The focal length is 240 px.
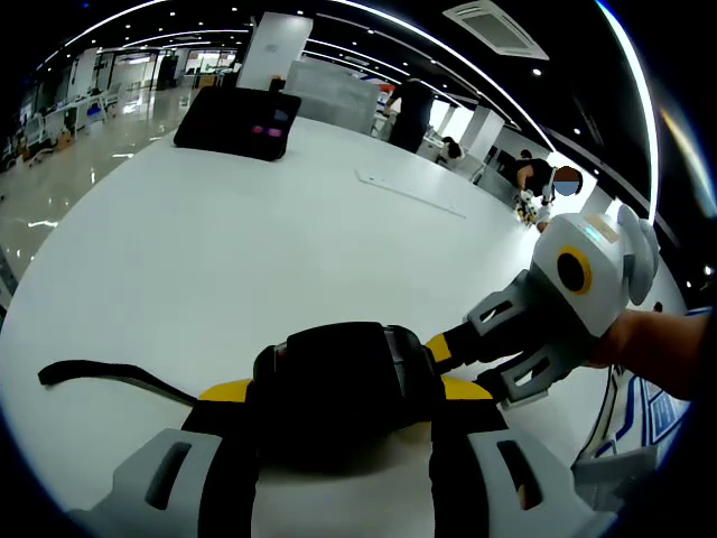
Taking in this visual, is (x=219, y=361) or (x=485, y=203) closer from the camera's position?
(x=219, y=361)

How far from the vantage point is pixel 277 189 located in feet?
1.074

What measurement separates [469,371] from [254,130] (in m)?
0.497

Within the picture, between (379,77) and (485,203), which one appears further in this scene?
(379,77)

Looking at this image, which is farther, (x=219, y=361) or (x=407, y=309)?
(x=407, y=309)

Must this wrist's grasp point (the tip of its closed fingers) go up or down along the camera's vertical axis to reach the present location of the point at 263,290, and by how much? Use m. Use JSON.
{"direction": "up", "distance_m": 0.043}

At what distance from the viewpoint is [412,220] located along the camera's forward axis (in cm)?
41.8

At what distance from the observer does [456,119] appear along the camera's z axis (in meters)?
5.188

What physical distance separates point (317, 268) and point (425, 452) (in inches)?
7.82

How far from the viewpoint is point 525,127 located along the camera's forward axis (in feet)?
13.306

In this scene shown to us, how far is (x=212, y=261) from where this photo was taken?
197 millimetres

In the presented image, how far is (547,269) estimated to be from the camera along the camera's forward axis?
0.110 meters

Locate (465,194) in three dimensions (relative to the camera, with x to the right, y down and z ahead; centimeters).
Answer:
(45.6, -31.8, 84.7)

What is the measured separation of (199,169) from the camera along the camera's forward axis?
30.1 centimetres

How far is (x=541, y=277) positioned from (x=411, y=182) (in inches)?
21.98

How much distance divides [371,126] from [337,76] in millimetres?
322

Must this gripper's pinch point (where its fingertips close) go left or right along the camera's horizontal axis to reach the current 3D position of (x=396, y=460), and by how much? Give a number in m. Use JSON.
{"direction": "right", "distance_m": 0.027}

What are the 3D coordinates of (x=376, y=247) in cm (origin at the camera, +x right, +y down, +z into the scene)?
(3.2, -3.4, 30.9)

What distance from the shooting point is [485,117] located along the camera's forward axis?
4.248 m

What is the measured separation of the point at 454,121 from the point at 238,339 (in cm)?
733.1

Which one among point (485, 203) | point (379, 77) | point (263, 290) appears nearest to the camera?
point (263, 290)

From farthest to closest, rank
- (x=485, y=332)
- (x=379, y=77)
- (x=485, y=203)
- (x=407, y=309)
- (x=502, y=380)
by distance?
(x=379, y=77) > (x=485, y=203) > (x=407, y=309) > (x=485, y=332) > (x=502, y=380)

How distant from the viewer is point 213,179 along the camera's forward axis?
0.966ft

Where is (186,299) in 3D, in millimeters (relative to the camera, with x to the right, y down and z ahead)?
(-136, 22, 159)

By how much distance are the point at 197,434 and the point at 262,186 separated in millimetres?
336

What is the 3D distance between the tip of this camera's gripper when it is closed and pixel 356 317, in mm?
99

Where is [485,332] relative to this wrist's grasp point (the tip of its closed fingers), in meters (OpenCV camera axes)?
(0.089, -0.017, 0.027)
